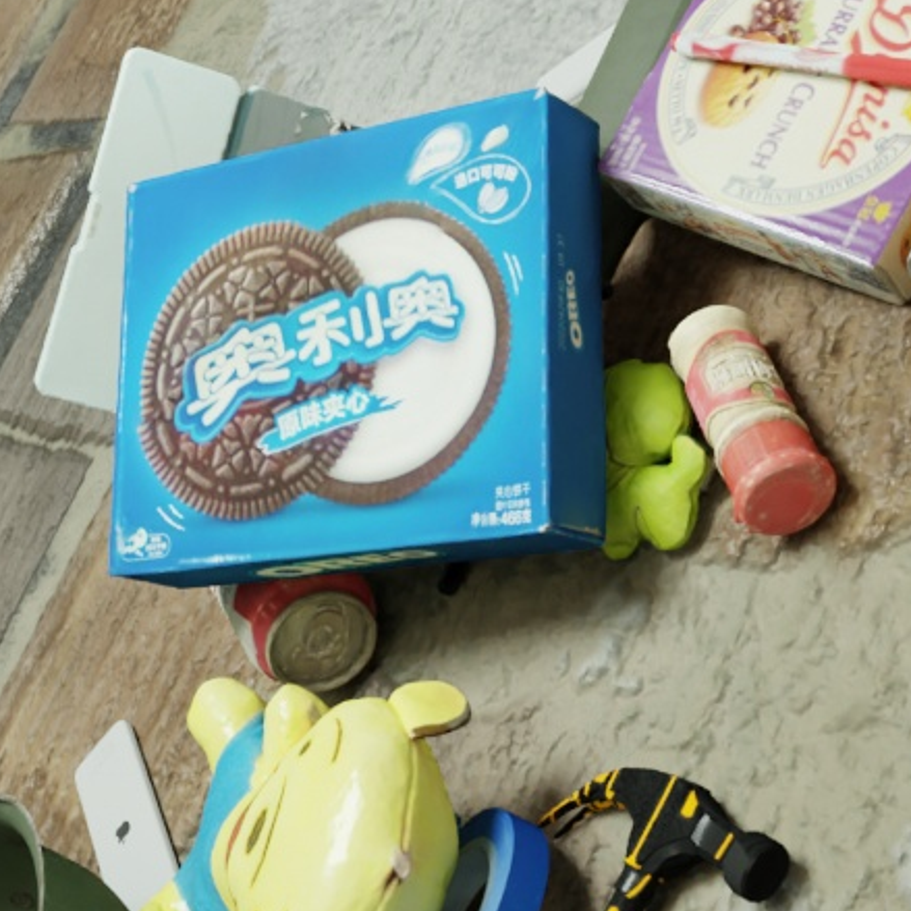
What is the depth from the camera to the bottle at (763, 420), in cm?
78.1
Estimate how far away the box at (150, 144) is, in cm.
105.9
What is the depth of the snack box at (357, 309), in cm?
86.0
